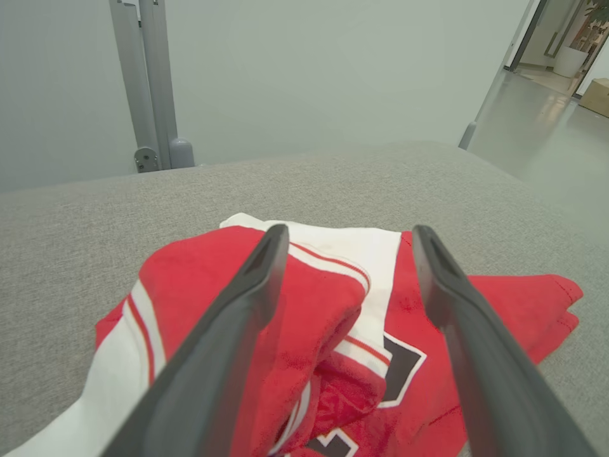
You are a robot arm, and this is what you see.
I want to know how far the spot at pixel x=604, y=377 is from the camera. Tell me briefly. 207 mm from the camera.
What's the camera's distance to the spot at pixel x=364, y=107? Tell me briefly. Around 774 mm.
The spot at pixel x=409, y=163 and the spot at pixel x=120, y=245: which is further from the camera? Answer in a sentence. The spot at pixel x=409, y=163 is farther.
Tell me how far into the scene the spot at pixel x=469, y=388 sits, measured from the camera. Tell me briefly. Around 62 mm.
Between the spot at pixel x=409, y=163 and the spot at pixel x=469, y=388, what's the distance? Tell me briefly. About 411 mm.
Can you tell me whether the spot at pixel x=130, y=36 or the spot at pixel x=599, y=442 is closer to the camera? Answer in a sentence. Pretty sure it's the spot at pixel x=599, y=442.
